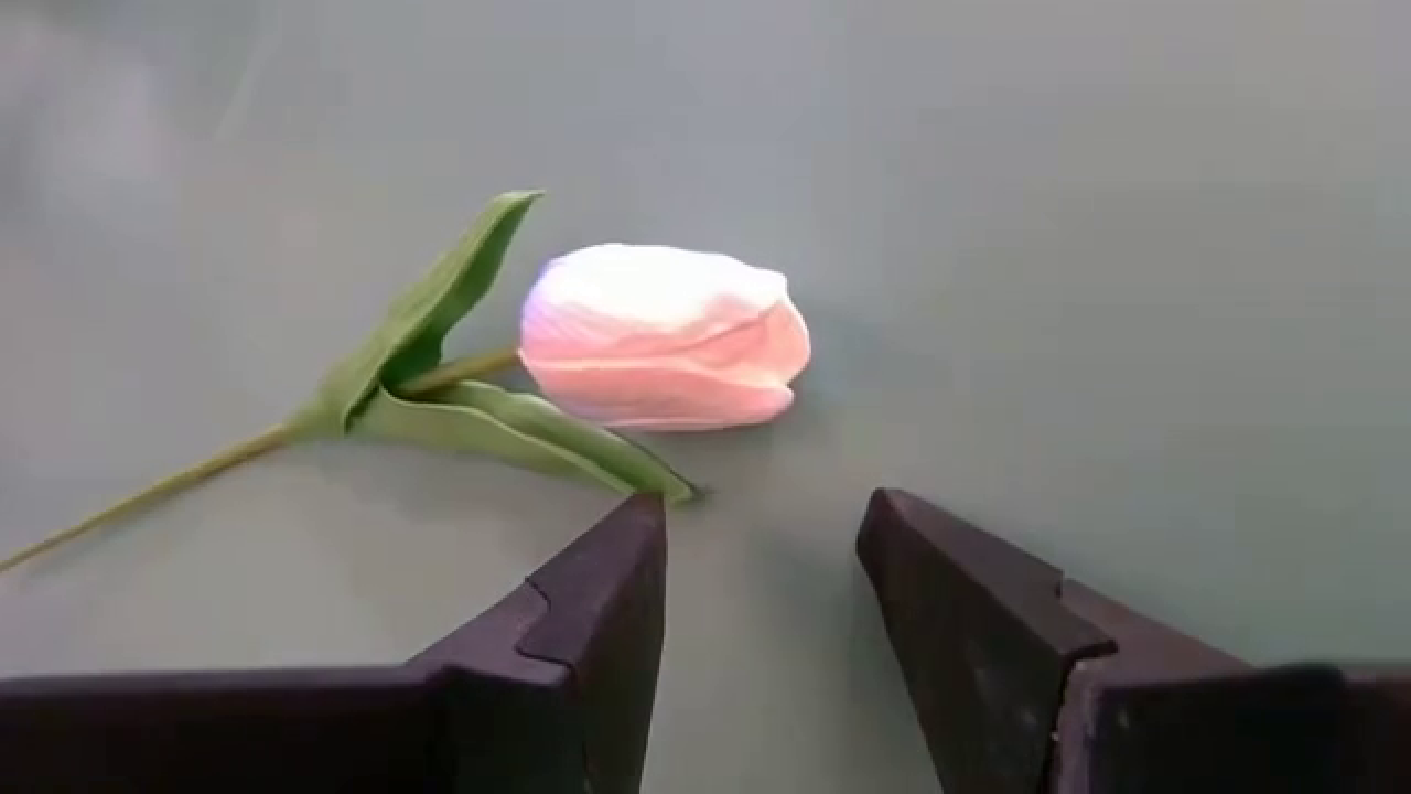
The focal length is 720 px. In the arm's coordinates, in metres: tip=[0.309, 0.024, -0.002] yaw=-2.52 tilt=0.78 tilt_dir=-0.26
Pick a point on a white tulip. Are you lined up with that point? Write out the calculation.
White tulip: at (664, 338)
Where the gripper would land, going straight down: (813, 520)
Gap right in the image ≈ -0.006 m
Gap up in the image ≈ 0.023 m
Image right, in the arm's axes = (cos(yaw), sin(yaw)) = (cos(-2.52), sin(-2.52)) = (-0.813, -0.582)
Image up, in the arm's axes = (-sin(yaw), cos(yaw)) = (0.582, -0.813)
Move = gap right × image right + gap up × image up = -0.006 × (-0.813, -0.582) + 0.023 × (0.582, -0.813) = (0.018, -0.015) m
Goal = tip + move = (0.309, 0.024) + (0.018, -0.015) = (0.327, 0.009) m
Length of the move = √(0.018² + (-0.015)²) = 0.023 m
Lined up (within 0.02 m)? 0.023 ≥ 0.02, so no
